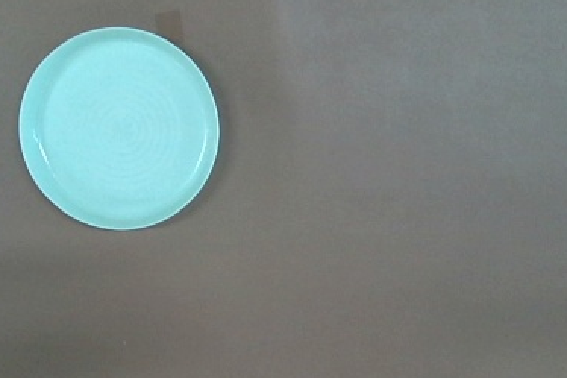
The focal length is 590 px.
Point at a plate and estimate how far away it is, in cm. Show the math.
Position in the image: (120, 117)
Opposite edges: (119, 28), (119, 229)
Span in pixels = 229 - 28 = 201 px
Physical span ~ 18.8 cm
Distance from the camera = focal length * physical span / span in pixels = 590 * 18.8 / 201 = 55.2 cm
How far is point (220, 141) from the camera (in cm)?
55.9
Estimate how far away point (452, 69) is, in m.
0.55
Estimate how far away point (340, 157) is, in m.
0.56
